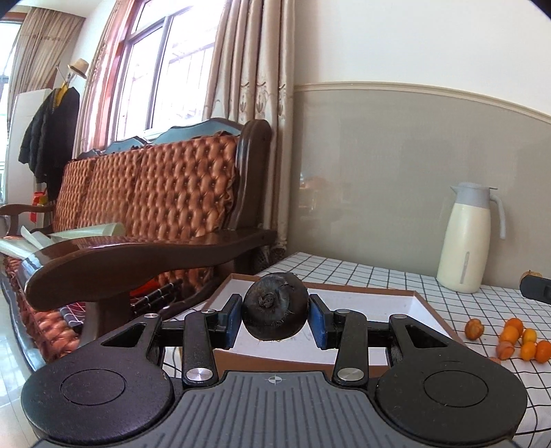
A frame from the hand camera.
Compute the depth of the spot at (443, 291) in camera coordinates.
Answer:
It's 52.2cm away.
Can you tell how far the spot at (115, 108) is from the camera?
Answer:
It's about 146.8cm away.
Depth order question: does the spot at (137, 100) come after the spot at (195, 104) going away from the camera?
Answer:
yes
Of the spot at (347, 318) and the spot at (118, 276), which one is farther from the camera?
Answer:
Probably the spot at (118, 276).
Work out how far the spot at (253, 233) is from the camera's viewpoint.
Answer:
Approximately 66.8cm.
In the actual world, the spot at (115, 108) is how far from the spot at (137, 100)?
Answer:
Approximately 21.0cm.
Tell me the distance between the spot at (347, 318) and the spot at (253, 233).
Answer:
Around 58.0cm.
